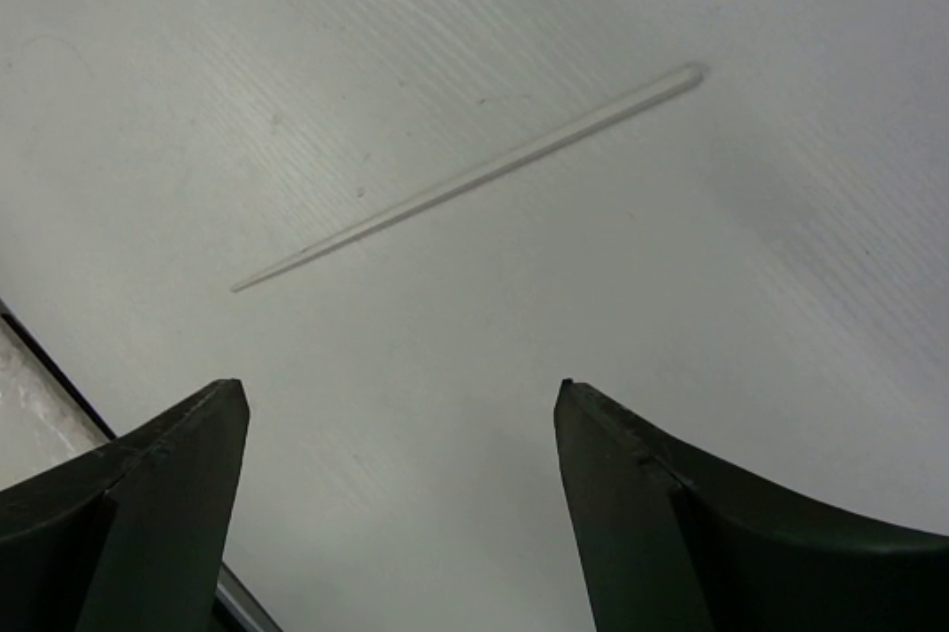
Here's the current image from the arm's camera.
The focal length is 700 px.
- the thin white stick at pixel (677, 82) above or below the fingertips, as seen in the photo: Above.
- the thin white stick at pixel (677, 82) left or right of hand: Right.
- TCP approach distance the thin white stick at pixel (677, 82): 14.5 cm.
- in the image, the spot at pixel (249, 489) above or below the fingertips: Below.
